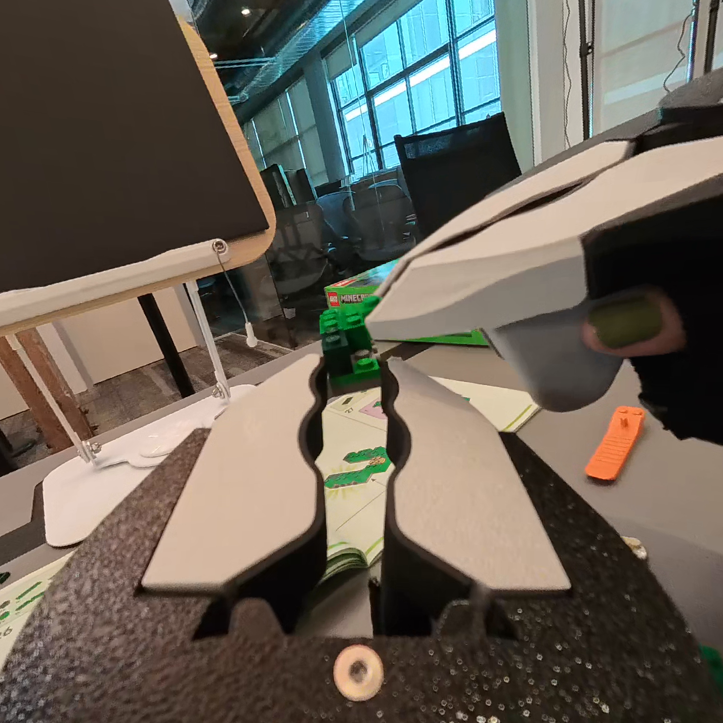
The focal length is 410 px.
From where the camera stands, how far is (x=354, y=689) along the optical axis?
0.163ft

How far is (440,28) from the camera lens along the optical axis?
4641 millimetres

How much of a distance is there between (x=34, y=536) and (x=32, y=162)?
0.28m

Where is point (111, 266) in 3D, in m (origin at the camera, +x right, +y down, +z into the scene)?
(-0.196, -0.073, 0.322)

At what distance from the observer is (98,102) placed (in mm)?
338

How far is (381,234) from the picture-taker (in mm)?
3704

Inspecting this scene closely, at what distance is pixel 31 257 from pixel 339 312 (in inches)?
11.14

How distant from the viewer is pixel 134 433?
0.43m

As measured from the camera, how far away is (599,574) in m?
0.06

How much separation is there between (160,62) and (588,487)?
18.50 inches

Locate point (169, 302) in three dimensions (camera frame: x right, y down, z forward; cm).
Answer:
(-168.3, -49.9, 358.4)

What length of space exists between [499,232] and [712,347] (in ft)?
0.18

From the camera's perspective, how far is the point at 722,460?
228 mm

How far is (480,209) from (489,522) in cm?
9.7

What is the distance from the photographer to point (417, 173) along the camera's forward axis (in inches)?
53.01

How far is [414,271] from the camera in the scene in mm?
108

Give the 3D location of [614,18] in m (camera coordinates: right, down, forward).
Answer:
(2.021, -2.721, 3.511)

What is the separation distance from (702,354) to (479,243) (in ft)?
0.19
